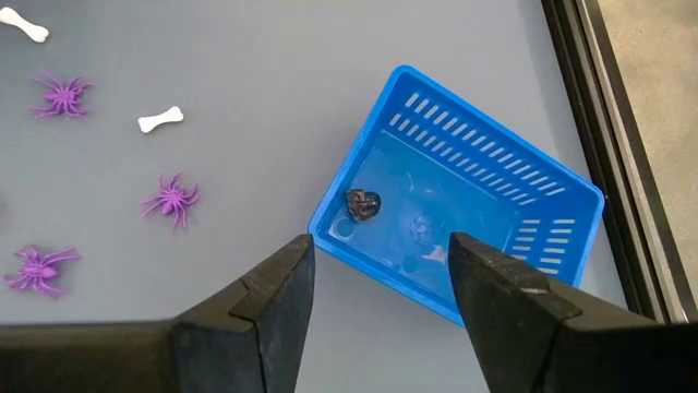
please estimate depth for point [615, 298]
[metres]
0.273 metres
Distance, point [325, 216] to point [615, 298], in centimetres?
24.6 centimetres
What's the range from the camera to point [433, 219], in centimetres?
24.7 centimetres
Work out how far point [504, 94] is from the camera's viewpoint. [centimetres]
28.3 centimetres
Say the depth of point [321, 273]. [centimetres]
22.4 centimetres
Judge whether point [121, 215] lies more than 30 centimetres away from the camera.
no
